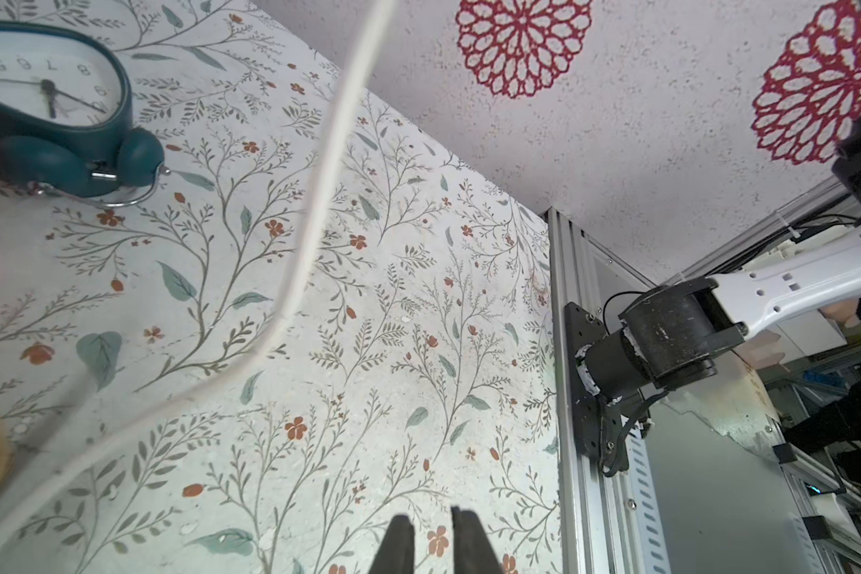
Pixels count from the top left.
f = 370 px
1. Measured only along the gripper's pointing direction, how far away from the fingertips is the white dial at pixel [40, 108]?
16.8 cm along the approach axis.
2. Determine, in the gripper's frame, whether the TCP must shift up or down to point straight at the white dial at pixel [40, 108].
Move the gripper up.
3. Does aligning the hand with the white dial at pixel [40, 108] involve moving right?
no
